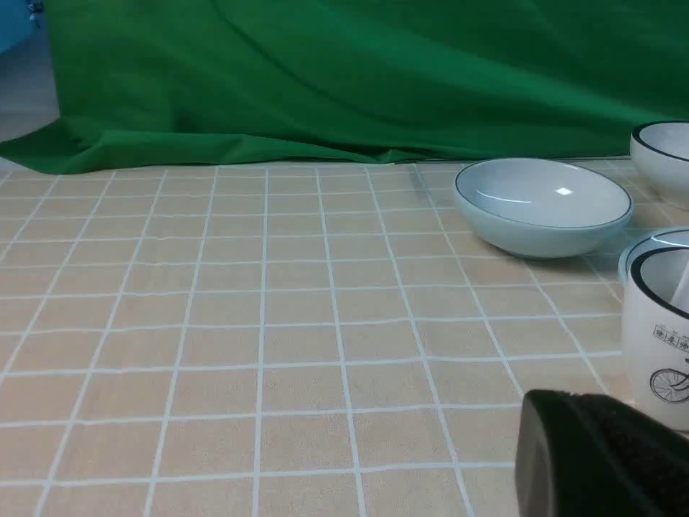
How far does the surface at [472, 62] lie from the point of view of this shot?
A) 19.8 centimetres
B) 62.1 centimetres
C) 35.0 centimetres
D) 11.1 centimetres
Answer: B) 62.1 centimetres
If I'm looking through this camera, how far away is the surface at [204, 56]?
A) 39.2 centimetres
B) 60.1 centimetres
C) 25.6 centimetres
Answer: B) 60.1 centimetres
Tell me how far into the scene the surface at [348, 287] sits, measured from the camera.
A) 92.9 centimetres
B) 44.4 centimetres
Answer: B) 44.4 centimetres
For the log: distance between the surface at [472, 62] and the surface at [428, 79]?
A) 4.4 centimetres
B) 1.8 centimetres
C) 6.9 centimetres
D) 2.9 centimetres
Answer: A) 4.4 centimetres
How far away does the surface at [272, 484] sit from the point where this was shot?
A) 140.7 centimetres
B) 29.9 centimetres
C) 13.7 centimetres
D) 64.8 centimetres
Answer: B) 29.9 centimetres
